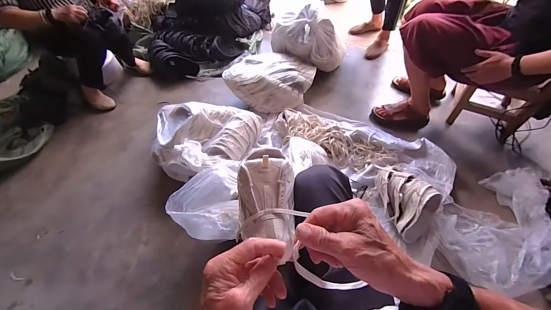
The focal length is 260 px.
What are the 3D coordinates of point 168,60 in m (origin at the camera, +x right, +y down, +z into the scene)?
(-0.641, -0.565, 1.540)

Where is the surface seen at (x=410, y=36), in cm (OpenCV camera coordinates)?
(54.4, -47.5, 103.1)

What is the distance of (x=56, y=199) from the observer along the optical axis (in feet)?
3.745

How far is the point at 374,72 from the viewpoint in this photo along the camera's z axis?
1797mm

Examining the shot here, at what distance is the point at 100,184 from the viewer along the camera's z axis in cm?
117.1

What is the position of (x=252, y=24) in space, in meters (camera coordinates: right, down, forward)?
(-0.161, -0.925, 1.820)

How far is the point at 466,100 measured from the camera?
119.0 cm

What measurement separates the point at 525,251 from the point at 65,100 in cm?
220.5

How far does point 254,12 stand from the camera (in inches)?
72.10

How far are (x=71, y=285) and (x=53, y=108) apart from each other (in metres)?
1.022

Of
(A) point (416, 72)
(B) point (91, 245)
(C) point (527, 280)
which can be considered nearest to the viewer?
(C) point (527, 280)

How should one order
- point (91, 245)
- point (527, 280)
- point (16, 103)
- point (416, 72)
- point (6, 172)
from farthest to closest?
1. point (16, 103)
2. point (6, 172)
3. point (416, 72)
4. point (91, 245)
5. point (527, 280)

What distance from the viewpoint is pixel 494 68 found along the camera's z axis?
0.898 m

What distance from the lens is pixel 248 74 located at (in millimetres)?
1322

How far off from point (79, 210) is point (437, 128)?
1736 millimetres

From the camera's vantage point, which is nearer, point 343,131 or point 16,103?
point 343,131

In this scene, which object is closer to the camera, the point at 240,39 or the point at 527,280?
the point at 527,280

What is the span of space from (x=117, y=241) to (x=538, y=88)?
1.765 meters

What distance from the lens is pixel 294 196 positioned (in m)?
0.531

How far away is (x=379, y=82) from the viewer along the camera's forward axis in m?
1.797

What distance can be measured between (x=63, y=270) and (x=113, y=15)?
116.5 cm

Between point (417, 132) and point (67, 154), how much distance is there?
70.51 inches

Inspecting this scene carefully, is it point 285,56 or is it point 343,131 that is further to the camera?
point 285,56
